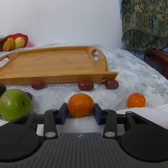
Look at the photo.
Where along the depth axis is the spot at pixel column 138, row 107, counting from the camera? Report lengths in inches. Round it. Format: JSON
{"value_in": 6}
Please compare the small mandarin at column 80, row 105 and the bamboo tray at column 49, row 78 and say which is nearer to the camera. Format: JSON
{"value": "small mandarin"}
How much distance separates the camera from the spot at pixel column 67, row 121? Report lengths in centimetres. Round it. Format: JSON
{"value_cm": 13}
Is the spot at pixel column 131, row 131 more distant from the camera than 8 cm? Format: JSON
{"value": false}
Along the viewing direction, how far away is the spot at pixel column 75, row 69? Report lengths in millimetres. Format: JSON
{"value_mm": 267}
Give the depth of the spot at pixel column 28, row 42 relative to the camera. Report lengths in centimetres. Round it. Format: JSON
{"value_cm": 68}
